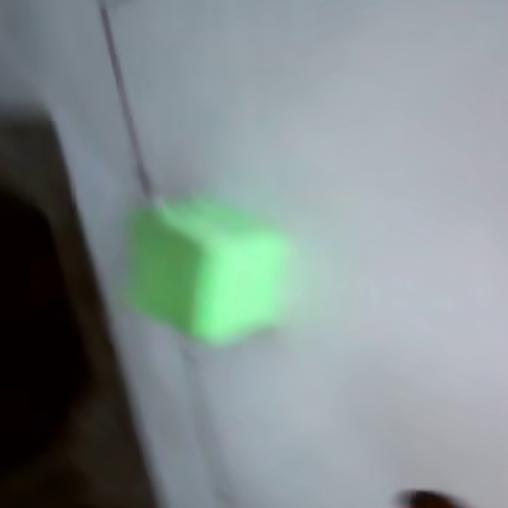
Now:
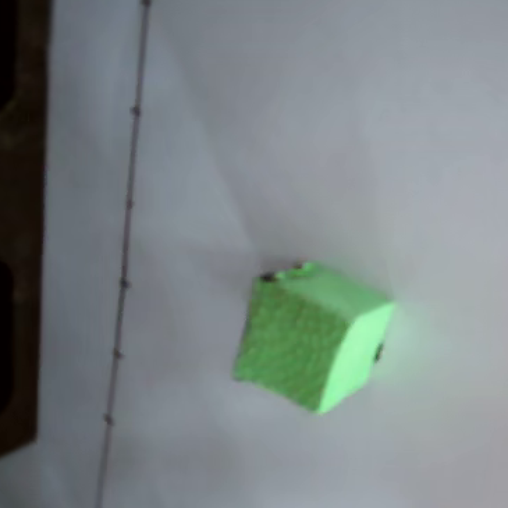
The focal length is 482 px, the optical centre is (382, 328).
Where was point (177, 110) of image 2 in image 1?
[242, 352]
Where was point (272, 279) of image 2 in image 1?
moved
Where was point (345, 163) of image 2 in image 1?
[391, 356]
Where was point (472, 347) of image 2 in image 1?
out of view
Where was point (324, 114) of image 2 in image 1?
[359, 322]
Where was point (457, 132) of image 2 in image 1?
[479, 304]
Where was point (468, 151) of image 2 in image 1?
[495, 316]
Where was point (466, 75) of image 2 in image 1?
[468, 255]
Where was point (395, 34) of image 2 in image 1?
[394, 242]
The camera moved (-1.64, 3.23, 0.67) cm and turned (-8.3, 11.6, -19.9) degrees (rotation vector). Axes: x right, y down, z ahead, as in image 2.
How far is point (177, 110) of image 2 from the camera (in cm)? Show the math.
Same point in image 1: (242, 352)
Lens distortion: small
Without the rotation = (242, 352) rotated by (8.3, -11.6, 19.9) degrees = (140, 210)
Disparity in y = 210 - 110 = 100 px
Pixels from centre = 210 - 328 = -118 px
Depth = (focal length · move down - pixels from centre · move ahead) / disparity = (482 · 3.23 - (-118) · 0.67) / 100 = (1556.86 - (-79.06)) / 100 = 1635.92 / 100 = 16.4 cm
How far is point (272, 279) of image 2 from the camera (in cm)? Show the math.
Same point in image 1: it moved, so can't triangulate
Estimated depth ≈ 13.3 cm
